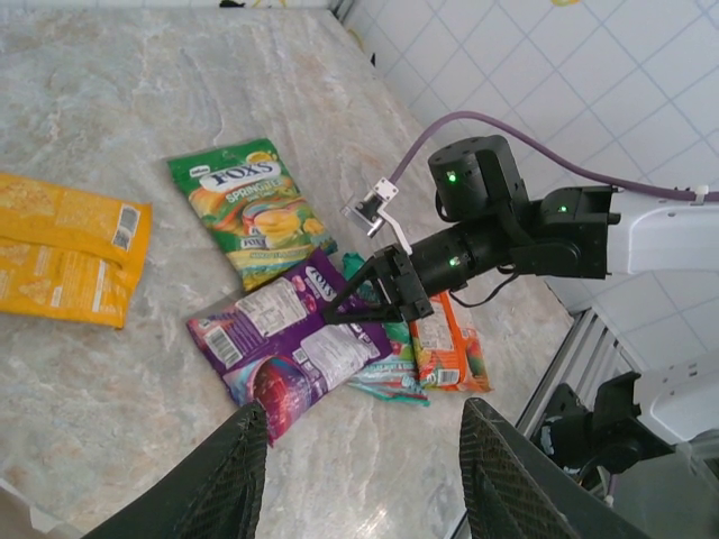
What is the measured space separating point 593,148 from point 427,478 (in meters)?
0.558

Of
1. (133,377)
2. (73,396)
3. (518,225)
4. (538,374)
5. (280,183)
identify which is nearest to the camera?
(73,396)

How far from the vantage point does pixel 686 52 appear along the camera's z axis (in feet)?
1.890

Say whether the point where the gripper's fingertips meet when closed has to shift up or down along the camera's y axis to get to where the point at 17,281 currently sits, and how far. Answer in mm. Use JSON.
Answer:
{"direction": "up", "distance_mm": 26}

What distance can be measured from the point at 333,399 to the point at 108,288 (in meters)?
0.229

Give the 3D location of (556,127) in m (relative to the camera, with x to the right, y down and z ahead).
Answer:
(0.322, -0.234, 0.709)

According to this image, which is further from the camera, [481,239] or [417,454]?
[417,454]

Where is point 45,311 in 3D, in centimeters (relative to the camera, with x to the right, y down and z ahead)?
(-23.3, 3.0, 32.4)

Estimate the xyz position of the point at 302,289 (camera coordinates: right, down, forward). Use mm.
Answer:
(-56, 18, 446)

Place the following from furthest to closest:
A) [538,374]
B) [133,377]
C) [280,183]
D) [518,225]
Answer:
1. [538,374]
2. [280,183]
3. [518,225]
4. [133,377]

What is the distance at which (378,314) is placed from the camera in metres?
0.432

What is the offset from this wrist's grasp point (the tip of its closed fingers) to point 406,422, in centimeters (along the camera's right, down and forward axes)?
(5.0, 13.0, 37.9)

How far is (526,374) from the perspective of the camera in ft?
2.025

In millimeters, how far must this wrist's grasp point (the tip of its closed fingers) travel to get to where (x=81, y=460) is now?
315

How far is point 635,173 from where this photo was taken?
2.192 ft

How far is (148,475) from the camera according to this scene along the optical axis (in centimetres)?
33.1

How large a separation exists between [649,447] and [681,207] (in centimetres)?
27.3

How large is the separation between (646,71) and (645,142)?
0.320ft

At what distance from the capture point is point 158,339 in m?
0.381

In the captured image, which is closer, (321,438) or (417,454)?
(321,438)

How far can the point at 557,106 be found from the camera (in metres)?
0.695

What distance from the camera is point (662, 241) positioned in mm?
342

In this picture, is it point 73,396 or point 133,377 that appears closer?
point 73,396

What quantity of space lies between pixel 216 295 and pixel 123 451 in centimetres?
15.4

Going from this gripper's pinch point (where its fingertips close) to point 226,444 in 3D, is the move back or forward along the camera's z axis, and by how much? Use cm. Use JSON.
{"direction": "back", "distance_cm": 2.4}

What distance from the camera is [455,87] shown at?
30.80 inches

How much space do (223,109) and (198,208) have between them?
0.552 ft
